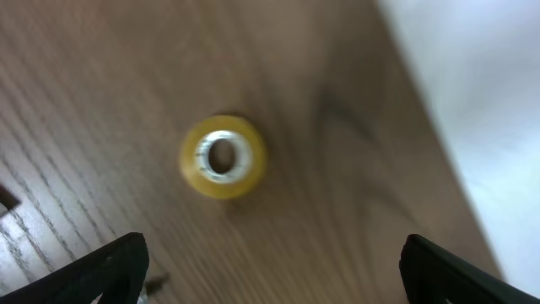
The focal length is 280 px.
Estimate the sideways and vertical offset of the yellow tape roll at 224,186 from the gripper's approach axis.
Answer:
Move the gripper 0.032 m to the left and 0.031 m down.
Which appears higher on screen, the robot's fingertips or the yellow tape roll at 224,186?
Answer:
In the picture, the yellow tape roll at 224,186 appears higher than the robot's fingertips.
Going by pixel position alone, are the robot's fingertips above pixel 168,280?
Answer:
Yes.
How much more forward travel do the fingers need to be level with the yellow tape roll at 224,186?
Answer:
Looks like 0.087 m.
